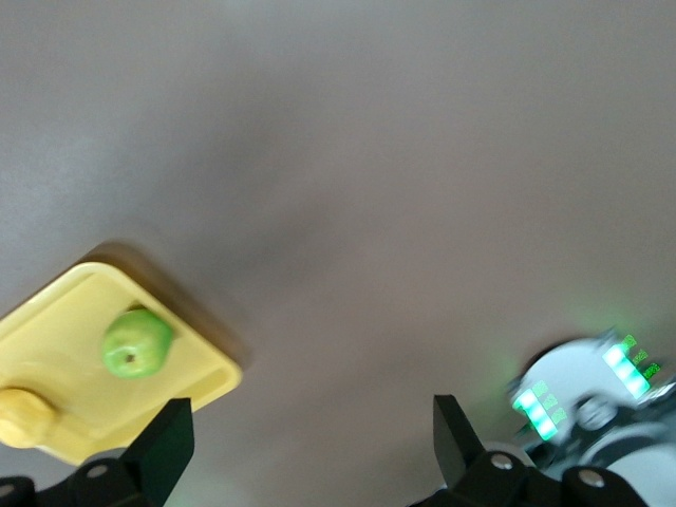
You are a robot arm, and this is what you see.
Operator: Measure how far the potato near 26,416 and the apple near 134,343 are from each other. Reply in plain English.
Robot: About 0.224 m.
Operator: Is the potato near 26,416 more distant from the camera than 0.3 m?
Robot: yes
Operator: please estimate depth for the tray near 201,370
Reply in plain English.
Robot: The depth is 0.598 m.
Operator: i need the depth for point 363,191
Reply in plain English.
Robot: It's about 0.475 m away.
